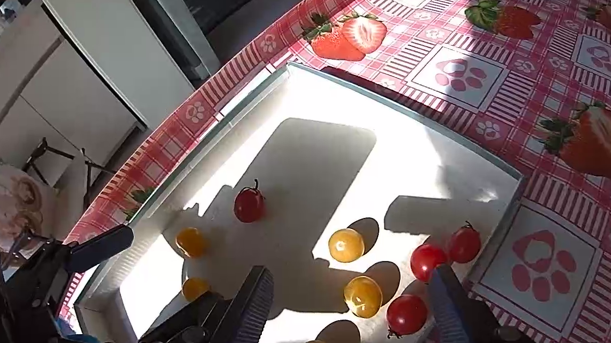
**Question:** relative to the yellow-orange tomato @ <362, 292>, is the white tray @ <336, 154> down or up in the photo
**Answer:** up

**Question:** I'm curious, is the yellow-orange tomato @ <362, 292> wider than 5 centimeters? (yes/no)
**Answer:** no

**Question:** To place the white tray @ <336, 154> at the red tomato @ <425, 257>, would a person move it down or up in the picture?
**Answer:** down

